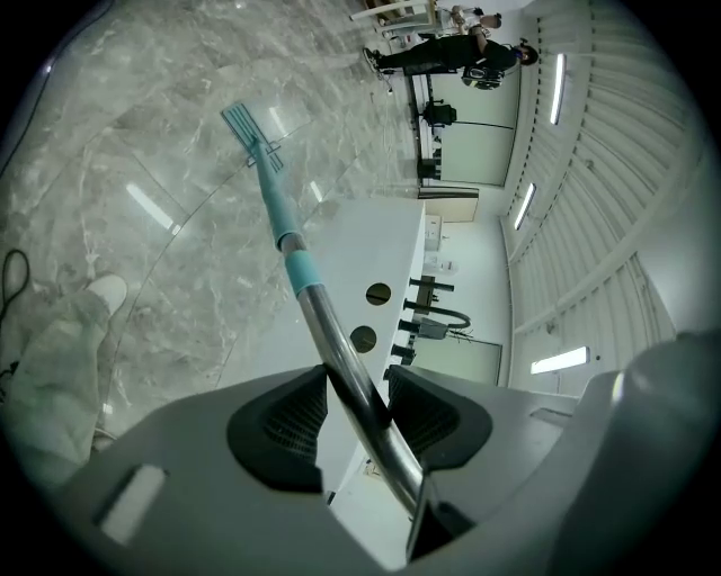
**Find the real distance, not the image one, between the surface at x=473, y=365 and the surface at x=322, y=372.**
4.32m

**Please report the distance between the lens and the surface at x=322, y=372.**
0.09m

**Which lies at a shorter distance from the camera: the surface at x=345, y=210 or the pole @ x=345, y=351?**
the pole @ x=345, y=351

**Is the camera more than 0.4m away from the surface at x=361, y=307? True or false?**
true

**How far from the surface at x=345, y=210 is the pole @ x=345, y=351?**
1.15m

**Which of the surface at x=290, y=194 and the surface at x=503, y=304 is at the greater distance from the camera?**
the surface at x=503, y=304

